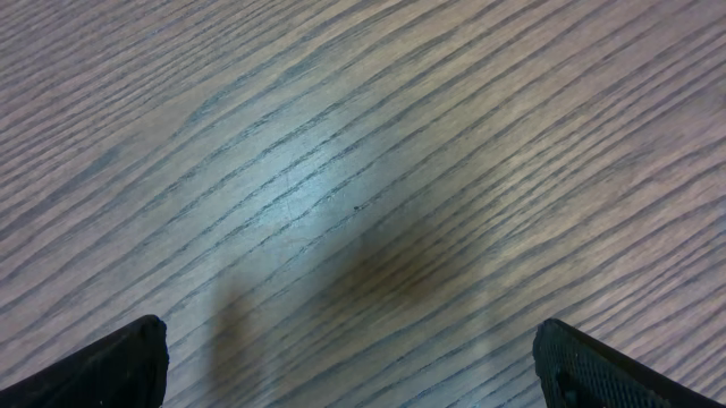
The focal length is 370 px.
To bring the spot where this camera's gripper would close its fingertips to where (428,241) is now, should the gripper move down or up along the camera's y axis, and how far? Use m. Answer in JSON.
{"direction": "up", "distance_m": 0.019}

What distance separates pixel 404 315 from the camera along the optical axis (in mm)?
148

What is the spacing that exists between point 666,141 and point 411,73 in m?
0.114

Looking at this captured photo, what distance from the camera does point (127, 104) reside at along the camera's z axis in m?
0.151

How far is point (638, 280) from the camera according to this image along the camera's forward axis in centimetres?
15.2

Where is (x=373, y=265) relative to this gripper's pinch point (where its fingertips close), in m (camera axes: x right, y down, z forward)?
(0.006, -0.009, 0.054)

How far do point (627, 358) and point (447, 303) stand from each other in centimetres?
8.0

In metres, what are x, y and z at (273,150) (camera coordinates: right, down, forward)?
(-0.035, -0.022, 0.152)

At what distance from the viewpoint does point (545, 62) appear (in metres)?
0.159

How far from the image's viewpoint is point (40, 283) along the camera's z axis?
0.144 meters

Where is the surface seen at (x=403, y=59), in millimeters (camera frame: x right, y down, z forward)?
(19, -61, 157)

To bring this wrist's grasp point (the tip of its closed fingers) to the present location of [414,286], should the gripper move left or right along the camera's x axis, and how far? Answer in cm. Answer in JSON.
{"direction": "right", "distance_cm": 2.2}

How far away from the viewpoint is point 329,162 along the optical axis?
0.499 feet

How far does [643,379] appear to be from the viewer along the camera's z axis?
6.4 cm

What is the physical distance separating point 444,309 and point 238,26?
14.6 cm

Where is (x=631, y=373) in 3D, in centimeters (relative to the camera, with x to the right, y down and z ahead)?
(4.9, 3.1, 6.5)

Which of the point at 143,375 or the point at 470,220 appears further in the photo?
the point at 470,220

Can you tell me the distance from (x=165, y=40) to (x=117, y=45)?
20mm

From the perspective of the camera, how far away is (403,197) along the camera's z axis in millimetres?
152

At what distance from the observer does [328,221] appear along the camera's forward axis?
0.150 meters

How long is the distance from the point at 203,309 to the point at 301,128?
0.083 m

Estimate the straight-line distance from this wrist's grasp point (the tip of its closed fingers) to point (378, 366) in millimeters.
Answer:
60

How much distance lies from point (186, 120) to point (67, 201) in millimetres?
57

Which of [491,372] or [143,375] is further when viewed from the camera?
[491,372]
